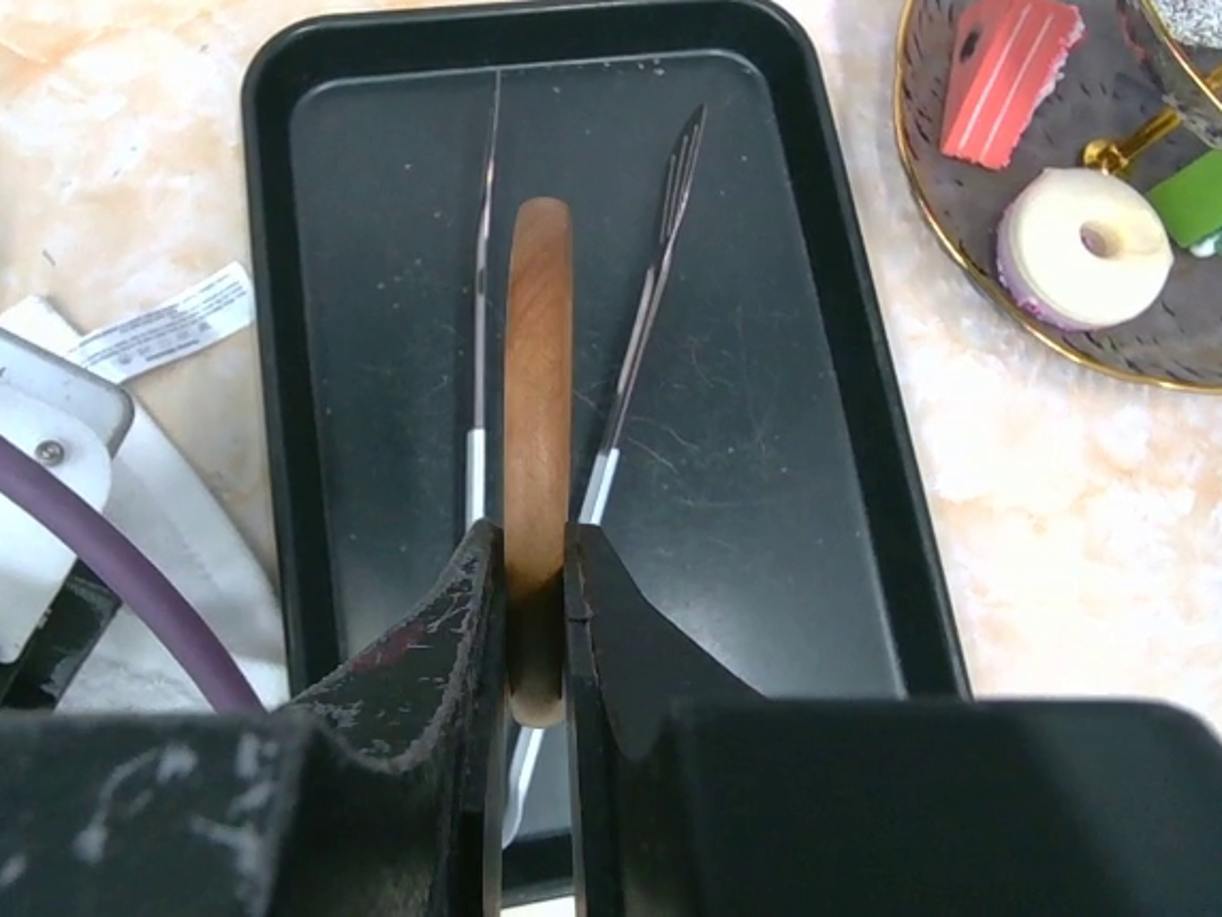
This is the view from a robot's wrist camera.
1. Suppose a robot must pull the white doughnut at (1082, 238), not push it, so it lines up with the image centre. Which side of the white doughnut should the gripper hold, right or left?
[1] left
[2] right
[1] left
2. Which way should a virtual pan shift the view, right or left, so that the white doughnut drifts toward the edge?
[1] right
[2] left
[2] left
